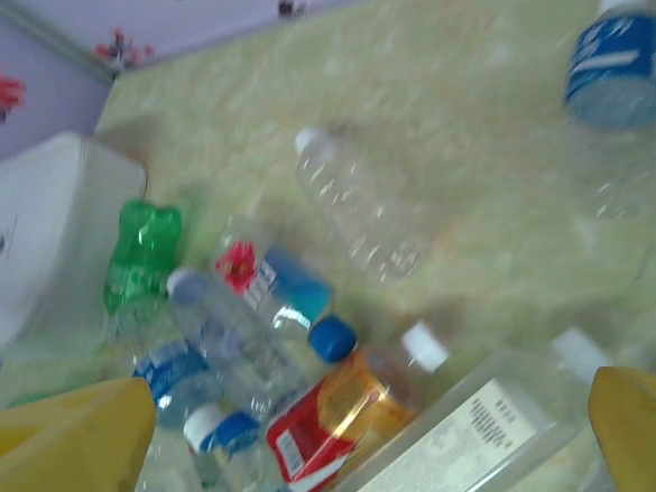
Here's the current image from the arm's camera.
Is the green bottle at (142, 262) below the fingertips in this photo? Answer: No.
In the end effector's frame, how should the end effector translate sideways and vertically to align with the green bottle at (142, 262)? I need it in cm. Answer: 22.1 cm to the left; 14.5 cm down.
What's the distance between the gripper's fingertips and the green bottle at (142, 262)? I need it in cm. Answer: 40.7 cm.
